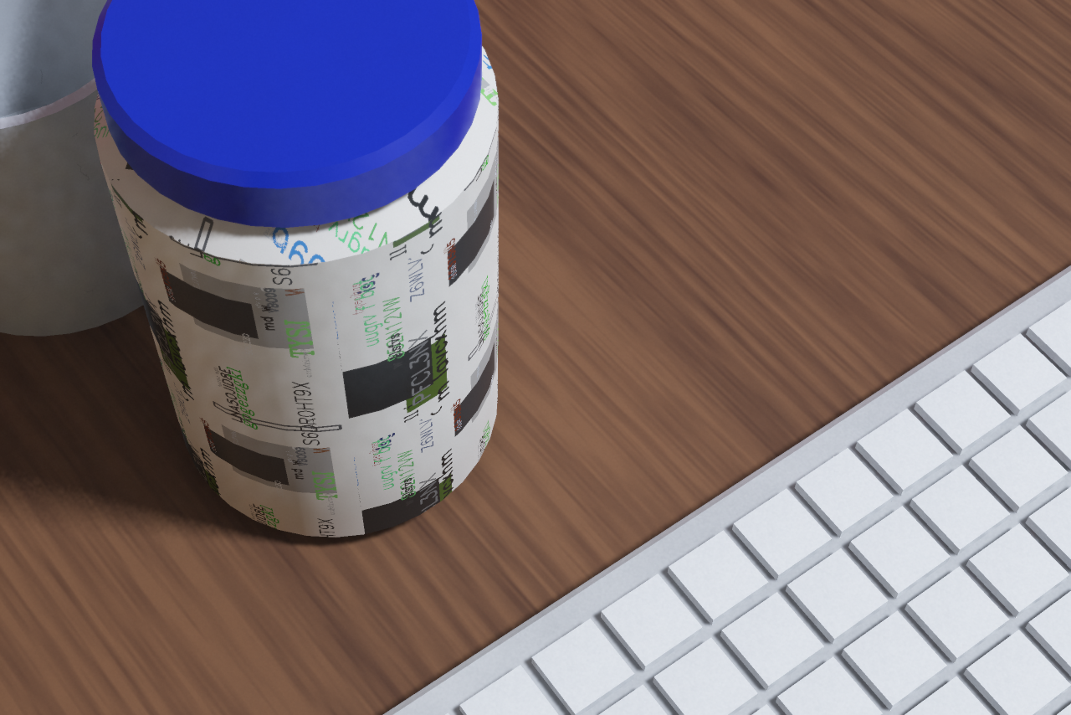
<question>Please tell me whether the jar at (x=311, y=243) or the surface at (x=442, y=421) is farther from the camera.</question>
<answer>The surface at (x=442, y=421).</answer>
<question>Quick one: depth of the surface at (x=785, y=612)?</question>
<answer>37.6 centimetres.</answer>
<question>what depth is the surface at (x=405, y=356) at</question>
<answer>34.3 centimetres.</answer>
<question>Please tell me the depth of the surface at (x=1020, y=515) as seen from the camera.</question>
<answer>39.4 centimetres.</answer>
